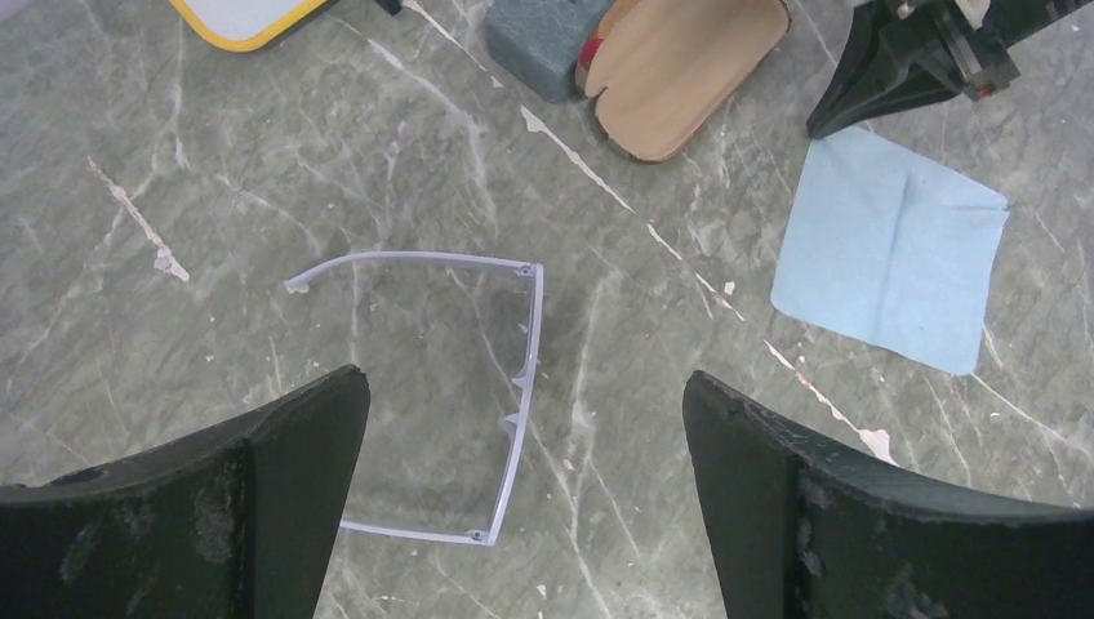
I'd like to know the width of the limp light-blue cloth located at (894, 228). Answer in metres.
0.132

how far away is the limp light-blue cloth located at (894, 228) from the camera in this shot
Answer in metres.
0.357

